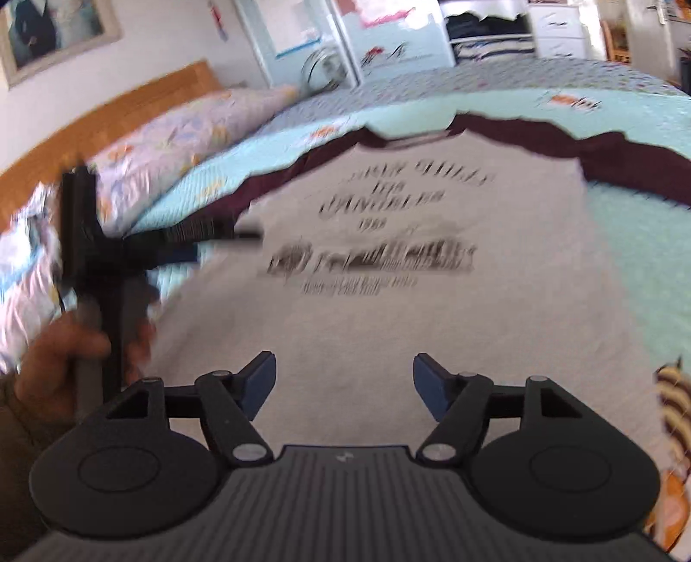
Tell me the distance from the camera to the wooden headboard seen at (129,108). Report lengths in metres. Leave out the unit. 1.145
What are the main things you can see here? A shirt, a bed, a pillow, a hand holding a black device, a framed picture and gripper jaws
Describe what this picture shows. A grey shirt with dark maroon sleeves and printed lettering lies on a bed in a bedroom, with a black gripper in the foreground and a hand holding a black device at the left.
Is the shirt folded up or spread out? Spread out flat
